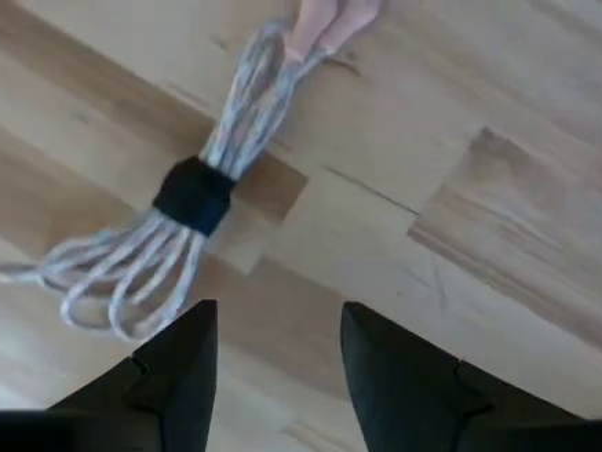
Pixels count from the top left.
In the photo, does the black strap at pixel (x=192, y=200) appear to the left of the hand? Yes.
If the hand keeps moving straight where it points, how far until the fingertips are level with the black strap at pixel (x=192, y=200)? 0.055 m.
